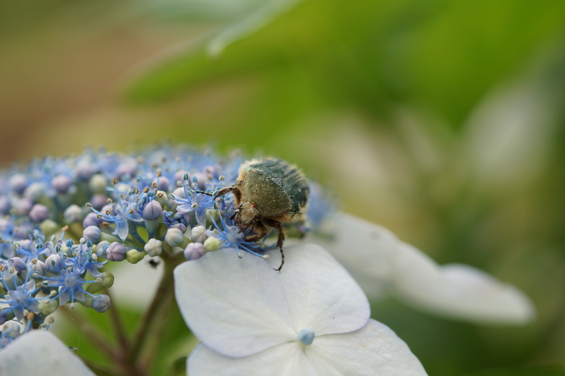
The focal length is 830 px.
Q: Give me the longest visible dimension of the white petal at (x=458, y=290).
A: 1.9 cm
Q: What's the camera depth reading for the hydrangea flower at (x=422, y=276)?
A: 10.3 cm
